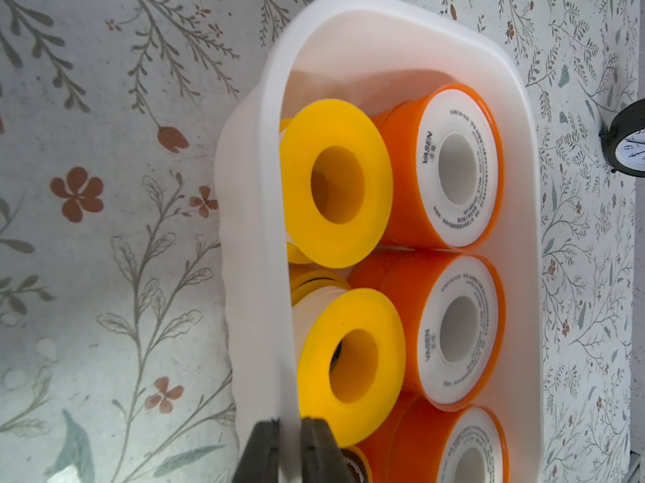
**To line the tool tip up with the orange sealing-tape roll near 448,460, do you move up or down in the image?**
Down

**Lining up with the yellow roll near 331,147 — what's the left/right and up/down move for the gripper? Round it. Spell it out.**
One centimetre right and six centimetres up

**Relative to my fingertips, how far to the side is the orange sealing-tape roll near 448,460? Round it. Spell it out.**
Seven centimetres right

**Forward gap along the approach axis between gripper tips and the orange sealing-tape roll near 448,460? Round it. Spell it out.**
Four centimetres

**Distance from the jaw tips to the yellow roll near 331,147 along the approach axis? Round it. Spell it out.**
Seven centimetres

